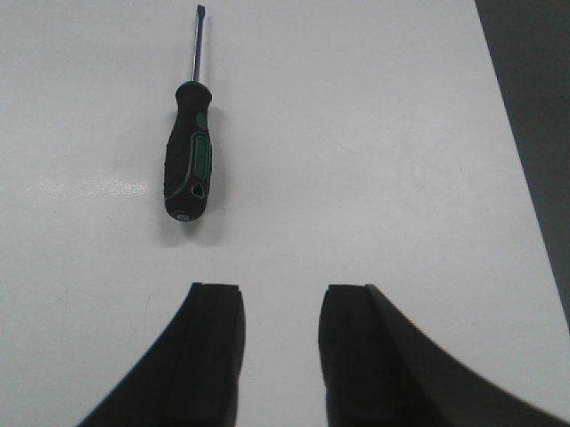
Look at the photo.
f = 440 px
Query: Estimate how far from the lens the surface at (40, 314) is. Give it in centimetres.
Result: ~26.5 cm
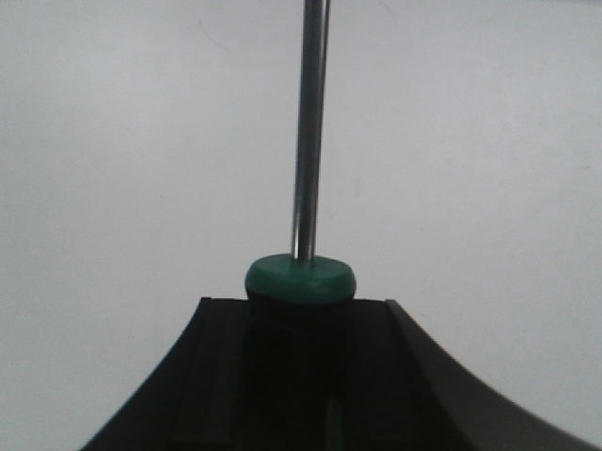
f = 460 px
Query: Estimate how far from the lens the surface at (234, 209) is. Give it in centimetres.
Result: ~32.4 cm
